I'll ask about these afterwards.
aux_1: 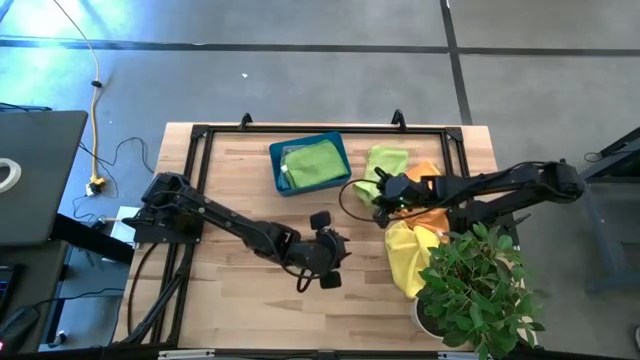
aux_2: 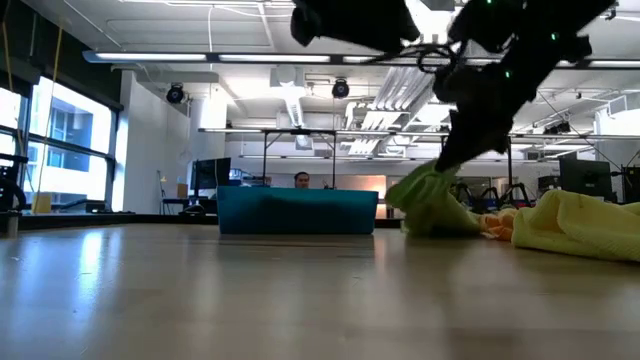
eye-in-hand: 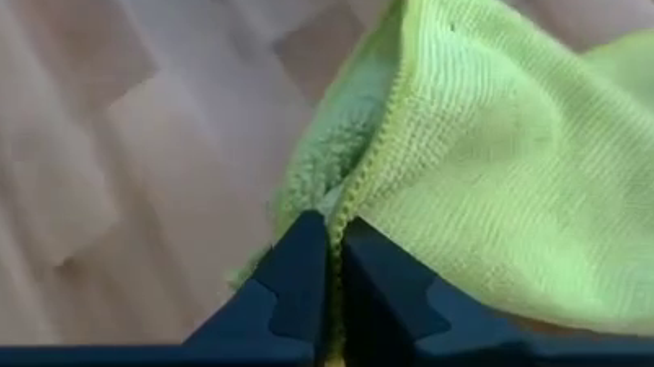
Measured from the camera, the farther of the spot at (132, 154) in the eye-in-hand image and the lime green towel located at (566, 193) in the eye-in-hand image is the spot at (132, 154) in the eye-in-hand image.
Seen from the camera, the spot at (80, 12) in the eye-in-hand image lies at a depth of 9.1 inches.
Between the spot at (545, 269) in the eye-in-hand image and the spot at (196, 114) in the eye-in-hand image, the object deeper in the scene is the spot at (196, 114) in the eye-in-hand image.
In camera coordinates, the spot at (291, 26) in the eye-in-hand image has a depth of 8.7 inches.
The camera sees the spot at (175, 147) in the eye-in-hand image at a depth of 8.3 inches.
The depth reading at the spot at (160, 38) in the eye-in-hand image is 8.8 inches.
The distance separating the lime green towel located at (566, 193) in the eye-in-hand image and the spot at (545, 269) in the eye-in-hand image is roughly 1.1 inches.
